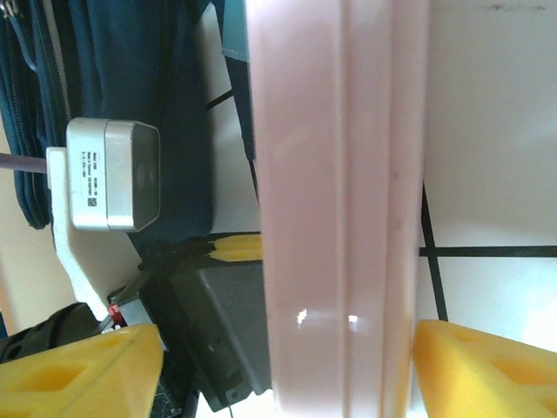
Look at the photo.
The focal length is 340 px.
For this image, determine the depth of the point at [493, 239].

12.2 cm

So how far is the point at [493, 239] from the point at [413, 35]?

9.0 cm

Verify: the point at [526, 369] has smaller depth from the camera than the point at [203, 372].

Yes

Given 8 cm, is the point at [544, 289] nearer the camera than that?

No

Depth estimate for the point at [285, 342], please.

7.8 cm

For my depth test, please say which of the point at [413, 35] and the point at [513, 83] is the farther object.

The point at [513, 83]

